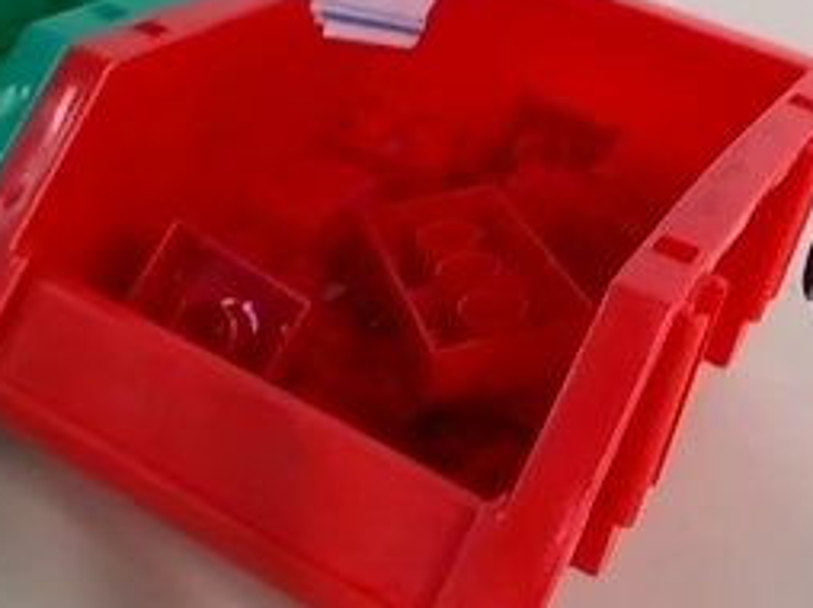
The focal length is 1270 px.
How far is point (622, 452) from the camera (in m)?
0.210
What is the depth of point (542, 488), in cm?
18.5
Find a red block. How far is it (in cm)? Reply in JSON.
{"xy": [414, 472], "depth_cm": 19.8}
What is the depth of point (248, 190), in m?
0.287
